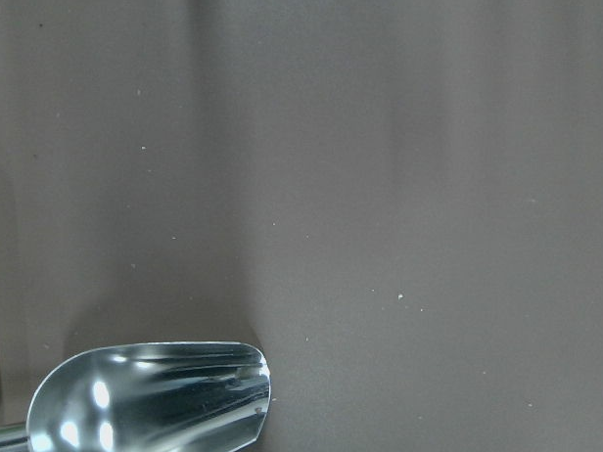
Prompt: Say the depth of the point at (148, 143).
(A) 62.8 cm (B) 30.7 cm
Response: (B)

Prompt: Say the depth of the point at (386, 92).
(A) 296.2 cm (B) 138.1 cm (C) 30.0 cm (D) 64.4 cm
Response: (C)

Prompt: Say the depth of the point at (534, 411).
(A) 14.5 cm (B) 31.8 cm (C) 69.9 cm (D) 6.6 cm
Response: (B)

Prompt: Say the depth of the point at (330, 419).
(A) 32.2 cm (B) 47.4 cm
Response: (A)

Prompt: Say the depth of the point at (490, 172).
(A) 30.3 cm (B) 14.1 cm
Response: (A)

